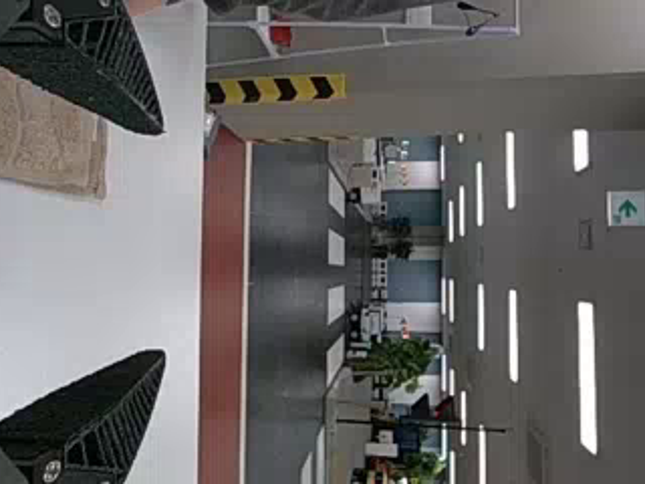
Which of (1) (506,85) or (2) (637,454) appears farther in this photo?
(2) (637,454)

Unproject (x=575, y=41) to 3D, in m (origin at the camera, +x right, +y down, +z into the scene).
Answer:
(1.167, -0.926, 1.960)

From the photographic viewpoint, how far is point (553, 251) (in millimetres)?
4534

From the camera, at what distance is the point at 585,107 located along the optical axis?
2.309 metres

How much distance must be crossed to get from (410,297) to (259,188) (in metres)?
6.227

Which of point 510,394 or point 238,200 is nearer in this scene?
point 238,200

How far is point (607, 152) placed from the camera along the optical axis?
3318 mm

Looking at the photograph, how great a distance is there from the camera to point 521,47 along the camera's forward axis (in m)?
2.003

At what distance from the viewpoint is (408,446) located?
9.417 metres

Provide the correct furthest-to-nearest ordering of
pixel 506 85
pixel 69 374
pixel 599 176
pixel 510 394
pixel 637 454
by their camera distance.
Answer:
pixel 510 394 > pixel 599 176 > pixel 637 454 > pixel 506 85 > pixel 69 374

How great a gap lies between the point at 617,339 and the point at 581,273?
2.531 ft

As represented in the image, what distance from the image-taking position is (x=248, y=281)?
3.219 meters

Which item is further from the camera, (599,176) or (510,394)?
(510,394)

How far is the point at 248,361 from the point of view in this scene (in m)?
3.189

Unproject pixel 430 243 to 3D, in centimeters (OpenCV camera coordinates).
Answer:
(221.8, 2.1, 893.9)

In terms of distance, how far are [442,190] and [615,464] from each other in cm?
627.4

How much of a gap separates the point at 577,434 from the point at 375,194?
18.465 feet

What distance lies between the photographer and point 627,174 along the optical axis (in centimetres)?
303.2

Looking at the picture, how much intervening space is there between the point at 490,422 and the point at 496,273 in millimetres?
2574

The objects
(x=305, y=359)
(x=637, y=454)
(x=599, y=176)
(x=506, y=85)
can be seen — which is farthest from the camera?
(x=305, y=359)

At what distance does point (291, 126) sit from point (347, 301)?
6.262 metres

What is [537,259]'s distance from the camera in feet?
16.499

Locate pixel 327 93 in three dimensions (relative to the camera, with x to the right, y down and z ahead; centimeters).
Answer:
(2.6, -74.2, 218.8)
